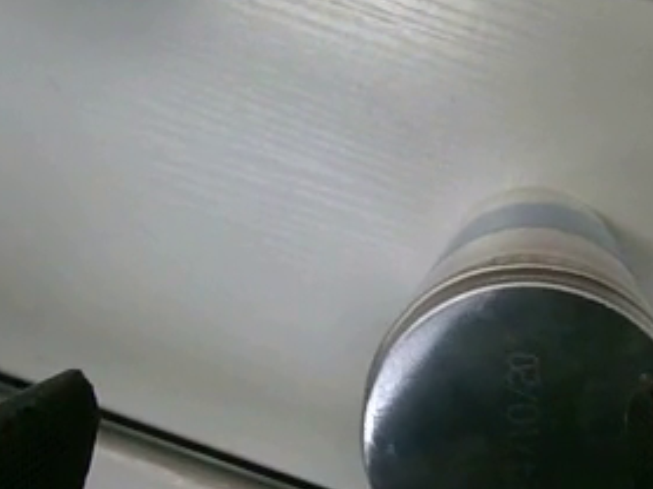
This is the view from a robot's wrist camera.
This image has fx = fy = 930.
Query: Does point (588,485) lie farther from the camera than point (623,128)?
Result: no
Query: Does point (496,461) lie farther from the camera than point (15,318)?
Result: no
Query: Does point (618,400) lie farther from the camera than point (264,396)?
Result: no
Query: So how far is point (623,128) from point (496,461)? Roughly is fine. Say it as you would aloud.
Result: sixteen centimetres
